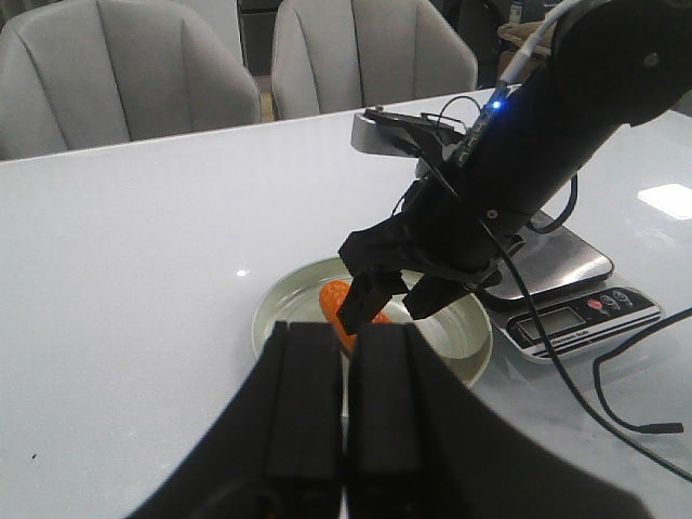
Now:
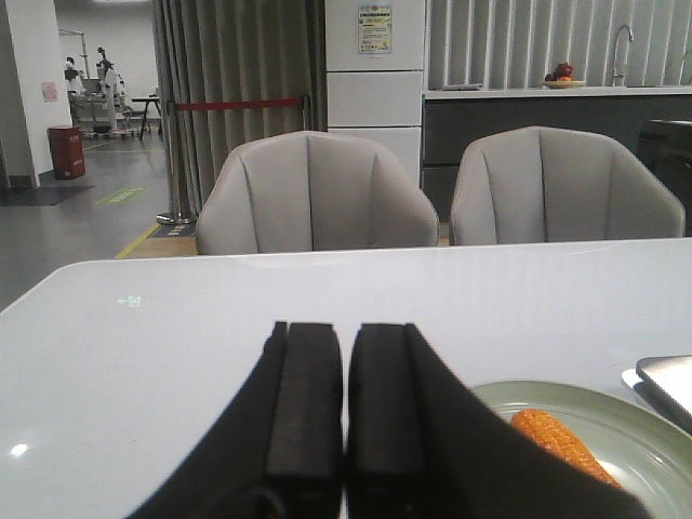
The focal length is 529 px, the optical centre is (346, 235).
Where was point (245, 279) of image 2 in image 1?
[56, 183]
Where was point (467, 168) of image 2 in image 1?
[282, 30]
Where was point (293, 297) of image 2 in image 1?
[115, 198]
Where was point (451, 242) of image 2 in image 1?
[274, 111]
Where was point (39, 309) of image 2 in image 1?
out of view
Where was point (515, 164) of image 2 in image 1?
[329, 23]
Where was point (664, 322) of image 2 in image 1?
hidden
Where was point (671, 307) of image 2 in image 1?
hidden
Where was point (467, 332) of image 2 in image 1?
[292, 211]
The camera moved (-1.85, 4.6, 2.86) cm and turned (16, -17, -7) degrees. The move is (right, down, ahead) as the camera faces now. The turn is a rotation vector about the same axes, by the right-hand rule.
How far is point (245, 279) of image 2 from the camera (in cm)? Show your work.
In image 1: (56, 183)
Lens distortion: small
Corrected for the turn = (56, 183) rotated by (-16, 17, 7) degrees = (235, 308)
Shift in y = 308 - 279 = 29 px
Pixels from centre = 308 - 235 = 73 px
Depth = (focal length · move down - pixels from centre · move ahead) / shift = (529 · 4.6 - 73 · 2.86) / 29 = (2433.4 - 208.78) / 29 = 2224.62 / 29 = 76.7 cm
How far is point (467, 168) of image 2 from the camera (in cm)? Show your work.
In image 1: (282, 30)
Lens distortion: small
Corrected for the turn = (282, 30) rotated by (-16, 17, 7) degrees = (455, 190)
Shift in y = 190 - 168 = 22 px
Pixels from centre = 190 - 235 = -45 px
Depth = (focal length · move down - pixels from centre · move ahead) / shift = (529 · 4.6 - (-45) · 2.86) / 22 = (2433.4 - (-128.7)) / 22 = 2562.1 / 22 = 116.5 cm
